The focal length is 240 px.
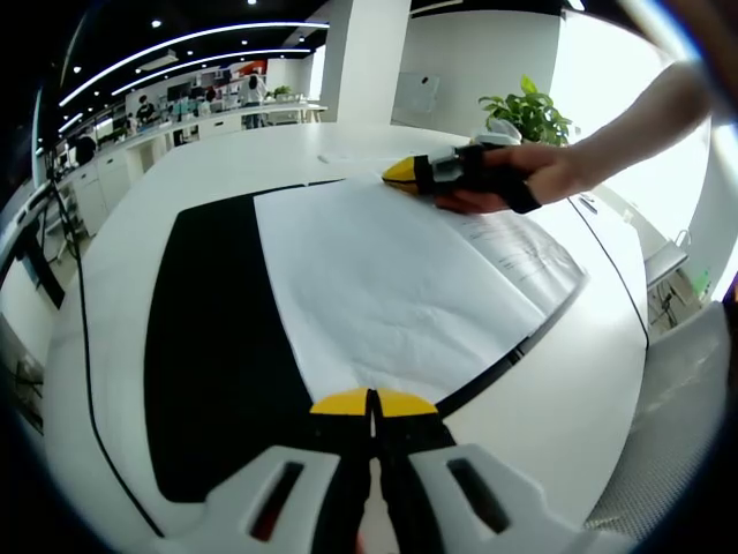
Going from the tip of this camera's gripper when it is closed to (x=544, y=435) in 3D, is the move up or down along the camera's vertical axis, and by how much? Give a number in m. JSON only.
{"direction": "down", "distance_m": 0.046}

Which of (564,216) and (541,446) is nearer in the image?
(541,446)

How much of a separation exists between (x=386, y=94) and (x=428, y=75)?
729 millimetres

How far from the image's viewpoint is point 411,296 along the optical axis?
178 millimetres

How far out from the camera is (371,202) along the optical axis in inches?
11.12

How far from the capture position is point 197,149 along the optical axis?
20.41 inches

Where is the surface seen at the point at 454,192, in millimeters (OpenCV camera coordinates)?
(100, -102, 270)

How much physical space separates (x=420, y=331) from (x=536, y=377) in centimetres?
9.9

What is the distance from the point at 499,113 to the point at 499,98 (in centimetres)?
9.6

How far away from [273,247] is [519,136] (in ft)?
1.104

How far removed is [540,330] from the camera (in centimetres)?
17.2

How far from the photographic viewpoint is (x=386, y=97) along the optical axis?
2361 millimetres

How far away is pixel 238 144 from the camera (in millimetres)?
524

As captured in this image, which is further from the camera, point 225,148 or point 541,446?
point 225,148

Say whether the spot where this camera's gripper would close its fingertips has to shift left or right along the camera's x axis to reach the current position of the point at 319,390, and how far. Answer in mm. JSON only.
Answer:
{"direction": "left", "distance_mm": 32}

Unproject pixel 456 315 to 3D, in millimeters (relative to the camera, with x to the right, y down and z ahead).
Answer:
(60, 28, 167)

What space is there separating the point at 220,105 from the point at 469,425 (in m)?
4.033

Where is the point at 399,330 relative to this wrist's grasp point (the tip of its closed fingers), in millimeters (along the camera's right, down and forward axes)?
(14, -24, 40)

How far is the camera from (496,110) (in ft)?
2.153

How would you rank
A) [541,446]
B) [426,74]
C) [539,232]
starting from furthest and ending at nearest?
[426,74] → [539,232] → [541,446]

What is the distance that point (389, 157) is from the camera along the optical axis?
1.589 ft

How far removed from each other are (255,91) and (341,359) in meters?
4.744

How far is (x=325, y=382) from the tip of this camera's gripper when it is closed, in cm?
3.1

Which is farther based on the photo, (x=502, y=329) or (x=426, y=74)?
(x=426, y=74)

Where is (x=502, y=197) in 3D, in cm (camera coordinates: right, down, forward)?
(14.7, -9.0, 23.8)

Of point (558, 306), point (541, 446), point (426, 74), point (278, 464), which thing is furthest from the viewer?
point (426, 74)

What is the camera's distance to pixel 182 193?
288mm
